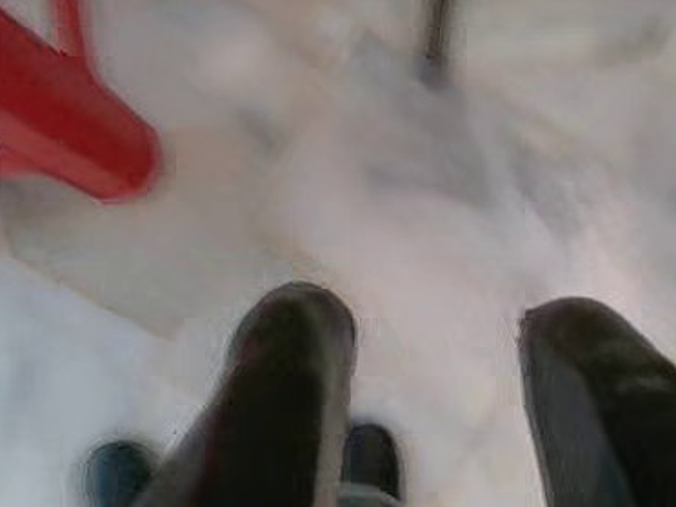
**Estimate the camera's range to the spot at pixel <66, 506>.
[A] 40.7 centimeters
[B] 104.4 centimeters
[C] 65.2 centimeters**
[C]

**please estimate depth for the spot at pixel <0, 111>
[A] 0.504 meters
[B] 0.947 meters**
[A]

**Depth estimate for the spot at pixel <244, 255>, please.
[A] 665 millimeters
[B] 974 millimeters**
[A]

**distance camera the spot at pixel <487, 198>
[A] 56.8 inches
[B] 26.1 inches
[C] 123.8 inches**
[B]

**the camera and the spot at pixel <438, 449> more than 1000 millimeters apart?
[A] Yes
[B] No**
[B]

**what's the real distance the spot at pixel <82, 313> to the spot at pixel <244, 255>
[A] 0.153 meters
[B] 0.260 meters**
[A]

